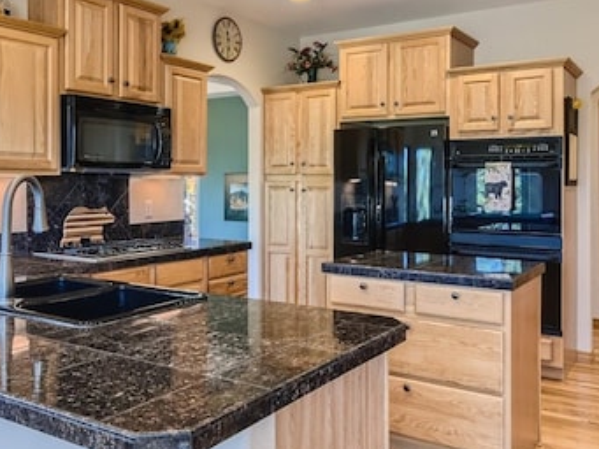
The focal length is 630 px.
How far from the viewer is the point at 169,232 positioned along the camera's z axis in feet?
14.3

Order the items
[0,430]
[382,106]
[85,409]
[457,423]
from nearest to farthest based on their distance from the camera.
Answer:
[85,409] → [0,430] → [457,423] → [382,106]

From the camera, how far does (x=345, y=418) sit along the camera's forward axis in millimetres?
1621

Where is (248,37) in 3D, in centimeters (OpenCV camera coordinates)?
(-43, -156, 511)

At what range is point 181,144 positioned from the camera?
4.03 m

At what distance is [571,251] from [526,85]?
1.27 m

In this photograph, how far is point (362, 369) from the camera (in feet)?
5.60

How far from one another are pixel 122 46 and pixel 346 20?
2277 mm

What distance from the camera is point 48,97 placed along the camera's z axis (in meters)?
3.10

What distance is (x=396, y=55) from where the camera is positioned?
180 inches

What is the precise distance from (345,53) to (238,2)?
91cm

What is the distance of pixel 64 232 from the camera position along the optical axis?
11.7 ft

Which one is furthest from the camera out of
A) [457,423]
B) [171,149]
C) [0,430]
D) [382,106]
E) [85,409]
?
[382,106]

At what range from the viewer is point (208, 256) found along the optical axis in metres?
3.84

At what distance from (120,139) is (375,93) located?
80.6 inches

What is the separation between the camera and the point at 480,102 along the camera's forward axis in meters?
4.31

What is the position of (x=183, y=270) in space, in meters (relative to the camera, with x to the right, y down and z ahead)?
(-0.67, 0.26, 3.65)

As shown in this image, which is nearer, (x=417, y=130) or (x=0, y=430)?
(x=0, y=430)

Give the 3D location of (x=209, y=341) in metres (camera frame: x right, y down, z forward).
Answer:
(-0.22, 0.28, 1.56)

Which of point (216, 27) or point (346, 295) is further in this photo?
point (216, 27)

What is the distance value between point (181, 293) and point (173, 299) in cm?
4

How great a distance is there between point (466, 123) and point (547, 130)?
522mm

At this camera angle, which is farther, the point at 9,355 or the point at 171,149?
the point at 171,149
